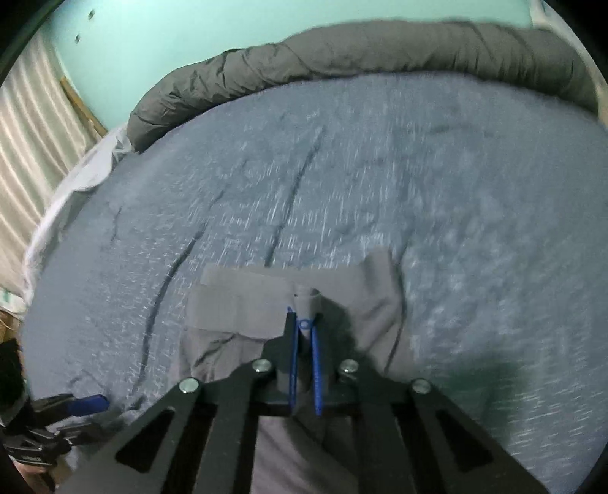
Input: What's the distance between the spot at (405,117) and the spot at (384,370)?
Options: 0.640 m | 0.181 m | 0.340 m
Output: 0.340 m
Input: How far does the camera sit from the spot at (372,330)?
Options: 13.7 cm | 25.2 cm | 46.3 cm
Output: 13.7 cm
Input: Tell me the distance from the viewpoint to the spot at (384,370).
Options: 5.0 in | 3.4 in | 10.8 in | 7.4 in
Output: 5.0 in
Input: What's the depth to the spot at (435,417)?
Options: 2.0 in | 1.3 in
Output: 2.0 in
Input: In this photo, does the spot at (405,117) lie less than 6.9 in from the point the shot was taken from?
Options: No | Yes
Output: No
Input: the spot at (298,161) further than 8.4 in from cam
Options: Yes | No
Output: Yes
